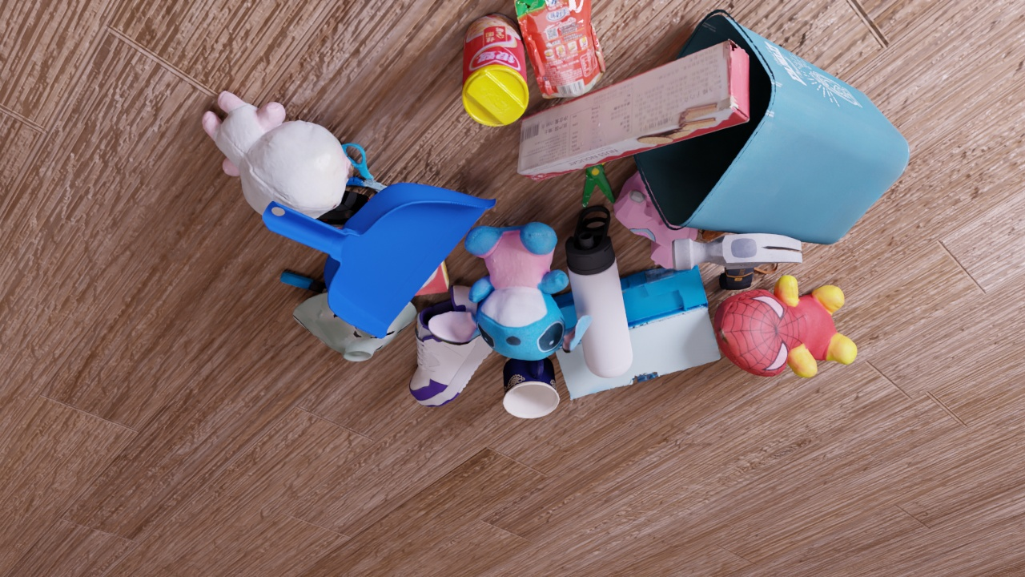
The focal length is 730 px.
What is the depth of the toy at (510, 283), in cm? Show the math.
Opposite edges: (428, 321), (591, 321)
Physical span ≈ 21.6 cm
Span in the image = 591 − 428 = 163 px
Depth = focal length × physical span / span in the image = 730 × 21.6 / 163 = 96.7 cm
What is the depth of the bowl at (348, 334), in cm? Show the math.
Opposite edges: (294, 309), (411, 323)
Physical span ≈ 16.8 cm
Span in the image = √((411 − 294)² + (323 − 309)²) = 118 px
Depth = focal length × physical span / span in the image = 730 × 16.8 / 118 = 103.9 cm
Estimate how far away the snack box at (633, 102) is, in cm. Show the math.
Opposite edges: (519, 146), (749, 77)
Physical span ≈ 25.7 cm
Span in the image = √((749 − 519)² + (146 − 77)²) = 240 px
Depth = focal length × physical span / span in the image = 730 × 25.7 / 240 = 78.2 cm
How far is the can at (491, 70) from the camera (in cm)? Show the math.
Opposite edges: (494, 13), (494, 127)
Physical span ≈ 12.0 cm
Span in the image = 127 − 13 = 114 px
Depth = focal length × physical span / span in the image = 730 × 12.0 / 114 = 76.8 cm
